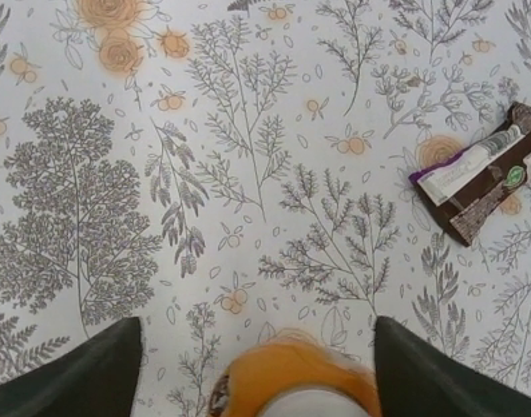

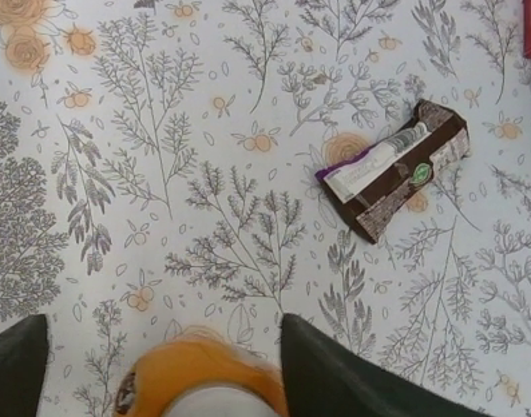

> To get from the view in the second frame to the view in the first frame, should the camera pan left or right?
Left.
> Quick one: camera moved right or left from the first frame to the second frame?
Right.
